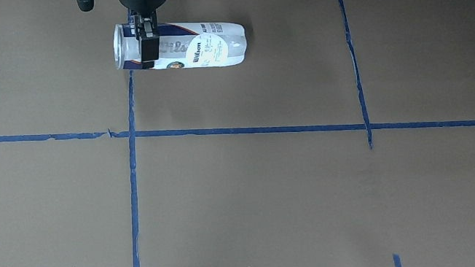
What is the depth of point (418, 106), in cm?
87.6
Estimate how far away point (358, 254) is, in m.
0.77
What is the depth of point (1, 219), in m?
0.77
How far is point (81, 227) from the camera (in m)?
0.77
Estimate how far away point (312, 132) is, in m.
0.85
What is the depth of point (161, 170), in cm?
81.3
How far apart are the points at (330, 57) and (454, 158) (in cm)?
26.3
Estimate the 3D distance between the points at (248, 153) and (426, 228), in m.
0.30
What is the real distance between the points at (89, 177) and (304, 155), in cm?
35.4
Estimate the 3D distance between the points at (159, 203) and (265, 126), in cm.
22.1
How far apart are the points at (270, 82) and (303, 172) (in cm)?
16.4
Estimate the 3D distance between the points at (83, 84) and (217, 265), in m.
0.36
